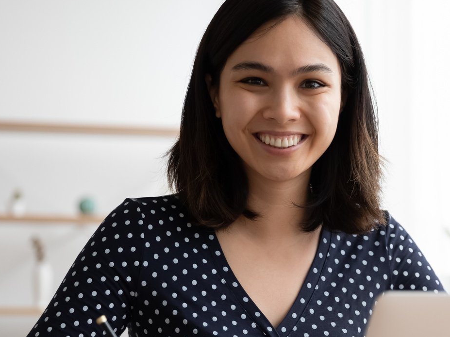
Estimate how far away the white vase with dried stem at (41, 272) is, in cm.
397.9
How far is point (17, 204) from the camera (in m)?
4.03
